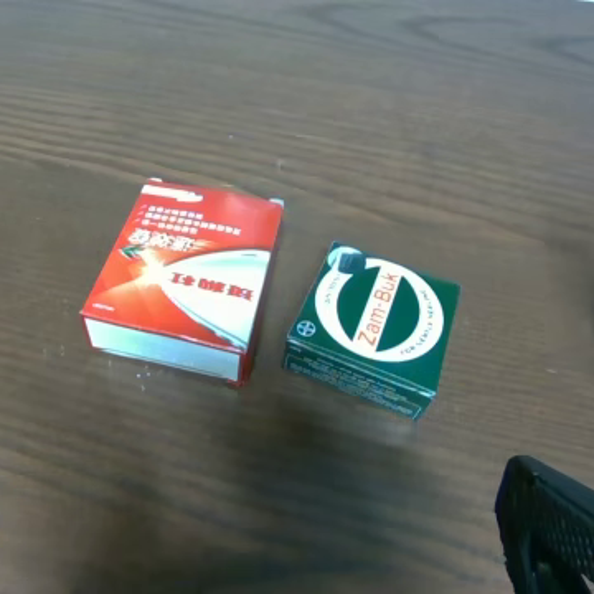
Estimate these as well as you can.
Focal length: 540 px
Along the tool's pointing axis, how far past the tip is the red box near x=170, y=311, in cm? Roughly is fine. About 13 centimeters
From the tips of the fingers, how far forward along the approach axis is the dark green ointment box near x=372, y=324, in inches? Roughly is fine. About 5 inches
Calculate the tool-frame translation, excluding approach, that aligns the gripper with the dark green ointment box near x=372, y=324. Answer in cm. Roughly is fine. 6 centimeters to the right; 4 centimeters down
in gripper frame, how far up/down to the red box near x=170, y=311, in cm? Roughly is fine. 3 centimeters down
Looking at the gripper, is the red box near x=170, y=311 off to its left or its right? Left
